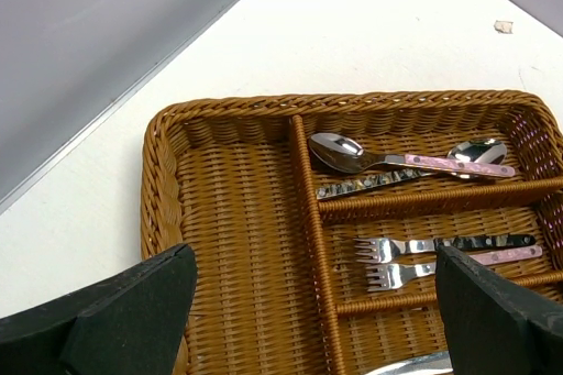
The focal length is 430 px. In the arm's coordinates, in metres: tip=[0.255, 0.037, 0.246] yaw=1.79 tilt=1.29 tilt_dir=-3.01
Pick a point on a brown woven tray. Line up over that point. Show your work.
Brown woven tray: at (287, 326)
Where the gripper would land: (251, 331)
Gap right in the image ≈ 0.030 m
Gap up in the image ≈ 0.005 m
Image right, in the arm's axes = (cos(yaw), sin(yaw)) = (cos(1.79), sin(1.79)) = (-0.217, 0.976)
Image up, in the arm's axes = (-sin(yaw), cos(yaw)) = (-0.976, -0.217)
Move = gap right × image right + gap up × image up = 0.030 × (-0.217, 0.976) + 0.005 × (-0.976, -0.217) = (-0.011, 0.028) m
Target = tip + move = (0.255, 0.037) + (-0.011, 0.028) = (0.244, 0.065) m
Length of the move = √((-0.011)² + 0.028²) = 0.030 m
Lined up already (within 0.02 m)? 0.030 ≥ 0.02, so no
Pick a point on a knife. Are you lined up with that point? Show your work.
Knife: at (431, 364)
Where the gripper would land: (251, 331)
Gap right in the image ≈ 0.158 m
Gap up in the image ≈ -0.025 m
Image right, in the arm's axes = (cos(yaw), sin(yaw)) = (cos(1.79), sin(1.79)) = (-0.217, 0.976)
Image up, in the arm's axes = (-sin(yaw), cos(yaw)) = (-0.976, -0.217)
Move = gap right × image right + gap up × image up = 0.158 × (-0.217, 0.976) + (-0.025) × (-0.976, -0.217) = (-0.010, 0.160) m
Target = tip + move = (0.255, 0.037) + (-0.010, 0.160) = (0.245, 0.197) m
Length of the move = √((-0.010)² + 0.160²) = 0.160 m
Lined up (within 0.02 m)? 0.160 ≥ 0.02, so no
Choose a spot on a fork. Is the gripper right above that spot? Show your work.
Fork: at (375, 249)
Where the gripper would land: (251, 331)
Gap right in the image ≈ 0.109 m
Gap up in the image ≈ 0.077 m
Image right, in the arm's axes = (cos(yaw), sin(yaw)) = (cos(1.79), sin(1.79)) = (-0.217, 0.976)
Image up, in the arm's axes = (-sin(yaw), cos(yaw)) = (-0.976, -0.217)
Move = gap right × image right + gap up × image up = 0.109 × (-0.217, 0.976) + 0.077 × (-0.976, -0.217) = (-0.099, 0.090) m
Target = tip + move = (0.255, 0.037) + (-0.099, 0.090) = (0.156, 0.127) m
Length of the move = √((-0.099)² + 0.090²) = 0.134 m
Lined up (within 0.02 m)? 0.134 ≥ 0.02, so no
